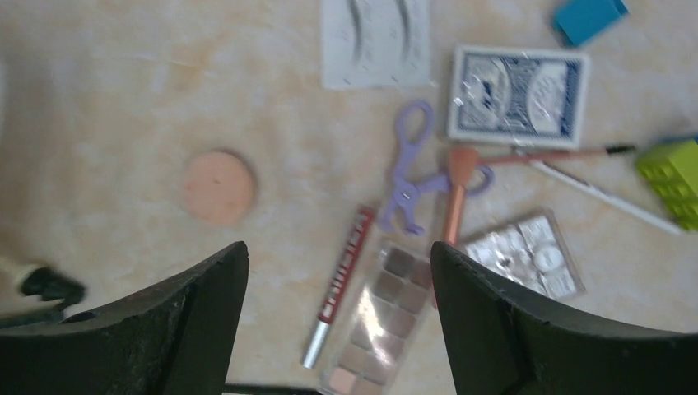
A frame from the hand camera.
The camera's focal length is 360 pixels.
- the brown palette seen at (393, 299) L/R of the gripper: Right.
- fingertip approach offset of the brown palette seen at (393, 299): 4 cm.
